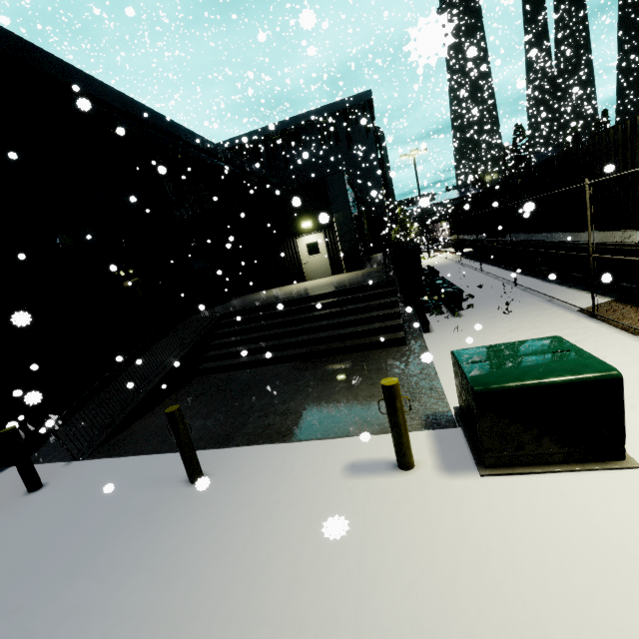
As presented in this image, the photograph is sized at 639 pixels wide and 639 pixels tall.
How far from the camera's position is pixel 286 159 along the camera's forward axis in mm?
32062

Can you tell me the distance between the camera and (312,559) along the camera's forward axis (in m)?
3.07

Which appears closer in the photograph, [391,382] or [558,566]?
[558,566]

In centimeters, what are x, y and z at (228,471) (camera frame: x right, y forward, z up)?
(-135, 474, -226)

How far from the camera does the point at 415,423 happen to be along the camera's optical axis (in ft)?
16.3

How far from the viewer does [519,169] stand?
70.0 metres

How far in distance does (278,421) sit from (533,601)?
437 cm

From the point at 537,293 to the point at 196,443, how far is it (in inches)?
439

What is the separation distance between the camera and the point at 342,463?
170 inches

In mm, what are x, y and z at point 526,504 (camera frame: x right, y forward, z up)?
(2011, 3102, -1798)

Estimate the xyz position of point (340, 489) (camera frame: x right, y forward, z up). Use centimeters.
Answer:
(26, 387, -206)

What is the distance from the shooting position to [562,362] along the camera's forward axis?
11.5 ft

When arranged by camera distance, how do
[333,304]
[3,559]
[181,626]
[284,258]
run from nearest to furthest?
[181,626] → [3,559] → [333,304] → [284,258]

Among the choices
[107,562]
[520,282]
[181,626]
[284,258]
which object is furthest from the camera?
[284,258]

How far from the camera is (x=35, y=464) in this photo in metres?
6.46

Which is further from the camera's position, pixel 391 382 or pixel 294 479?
pixel 294 479

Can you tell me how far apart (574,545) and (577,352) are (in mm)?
1998

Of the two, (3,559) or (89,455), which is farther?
(89,455)

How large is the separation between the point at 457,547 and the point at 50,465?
24.3 ft

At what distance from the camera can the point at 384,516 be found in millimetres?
3340

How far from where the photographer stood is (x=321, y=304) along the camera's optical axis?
426 inches

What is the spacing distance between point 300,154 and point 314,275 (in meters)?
19.7

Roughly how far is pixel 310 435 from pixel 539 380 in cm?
341
